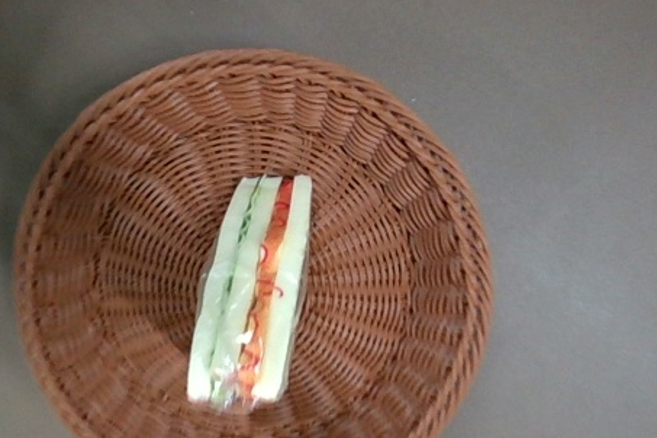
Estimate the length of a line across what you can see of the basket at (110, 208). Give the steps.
True size: about 28.7 cm
Edges: (47, 394), (457, 167)
Size in the image = sqrt((457 - 47)^2 + (394 - 167)^2) = 469 px
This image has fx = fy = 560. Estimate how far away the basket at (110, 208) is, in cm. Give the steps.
Distance = focal length * true size / size in the image = 560 * 28.7 / 469 = 34.3 cm
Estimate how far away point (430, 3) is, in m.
0.351
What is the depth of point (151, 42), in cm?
36.8
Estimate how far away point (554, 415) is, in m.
0.399
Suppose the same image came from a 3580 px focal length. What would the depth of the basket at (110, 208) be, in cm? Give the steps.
Distance = focal length * true size / size in the image = 3580 * 28.7 / 469 = 219.1 cm
